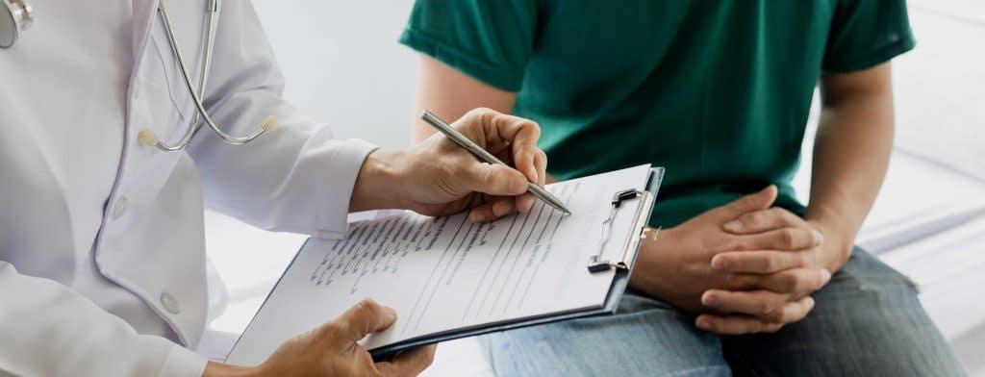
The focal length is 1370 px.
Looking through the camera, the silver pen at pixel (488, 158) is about 986 millimetres away.
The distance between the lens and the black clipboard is 846 millimetres.
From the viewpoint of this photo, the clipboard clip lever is 906 millimetres away.
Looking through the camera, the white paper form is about 943 millimetres away.
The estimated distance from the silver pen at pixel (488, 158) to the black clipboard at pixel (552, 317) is 178 millimetres.
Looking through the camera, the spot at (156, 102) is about 939 millimetres away.
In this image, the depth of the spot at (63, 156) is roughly 868 millimetres.
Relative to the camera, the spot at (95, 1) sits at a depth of 893 millimetres.
